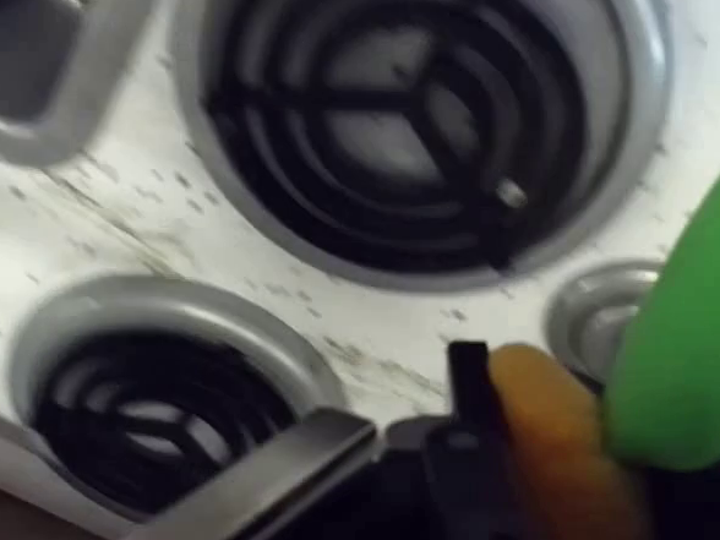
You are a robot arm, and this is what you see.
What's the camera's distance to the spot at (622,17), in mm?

228 mm

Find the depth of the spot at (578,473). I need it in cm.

12.6 cm

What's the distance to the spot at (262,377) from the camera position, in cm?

31.6 cm

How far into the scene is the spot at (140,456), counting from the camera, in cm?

34.8 cm

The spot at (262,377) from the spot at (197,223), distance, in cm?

5.9 cm

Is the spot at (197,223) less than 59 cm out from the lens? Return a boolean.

true

